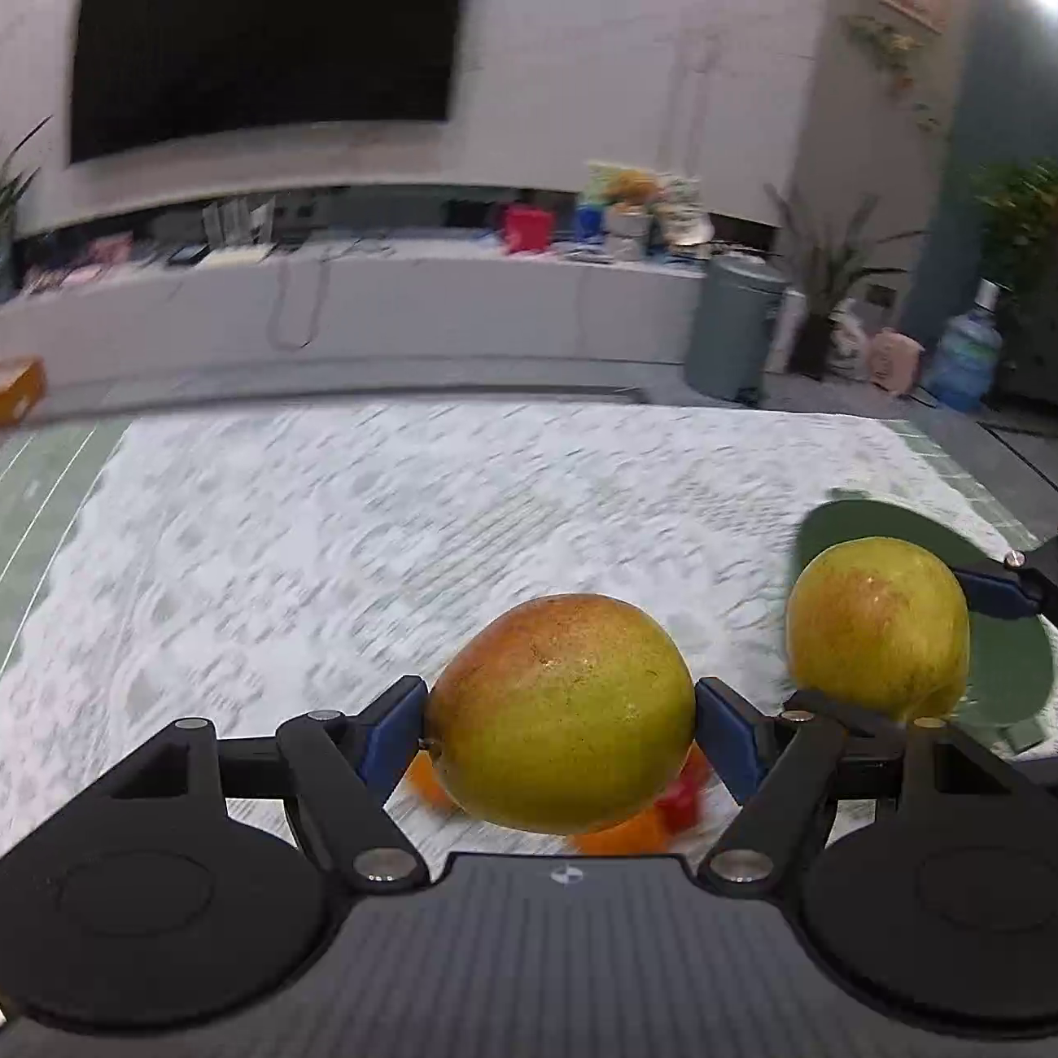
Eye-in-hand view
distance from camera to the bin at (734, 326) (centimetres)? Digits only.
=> 162.2
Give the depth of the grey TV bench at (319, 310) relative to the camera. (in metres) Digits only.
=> 1.516
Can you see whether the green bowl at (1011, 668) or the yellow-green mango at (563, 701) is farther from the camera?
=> green bowl
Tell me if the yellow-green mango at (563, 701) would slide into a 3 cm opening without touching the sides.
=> no
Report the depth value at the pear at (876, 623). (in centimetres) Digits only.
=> 15.1
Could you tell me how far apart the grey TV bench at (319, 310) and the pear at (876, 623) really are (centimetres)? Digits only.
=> 170.8
